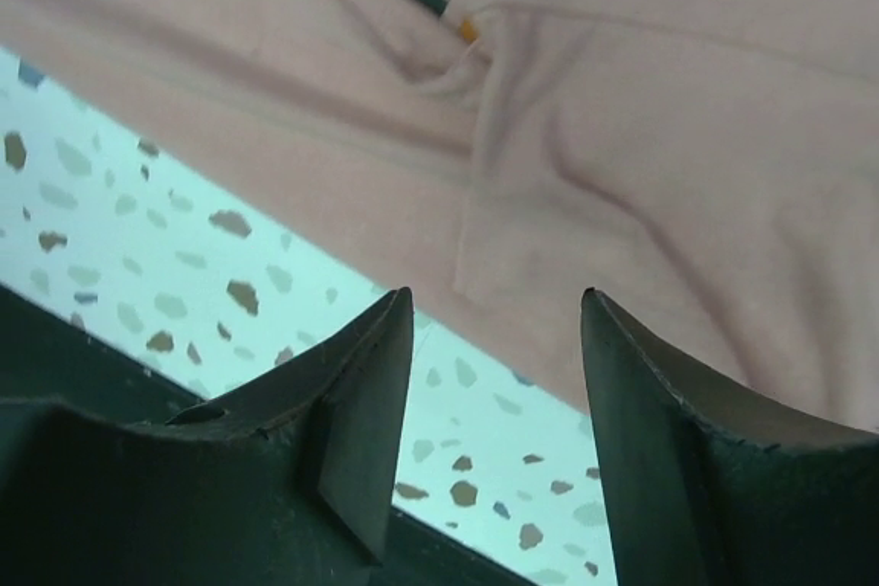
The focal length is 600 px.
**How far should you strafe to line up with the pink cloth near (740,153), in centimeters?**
8.3 cm right.

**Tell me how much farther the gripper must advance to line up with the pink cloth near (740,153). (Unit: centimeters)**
6.8 cm.

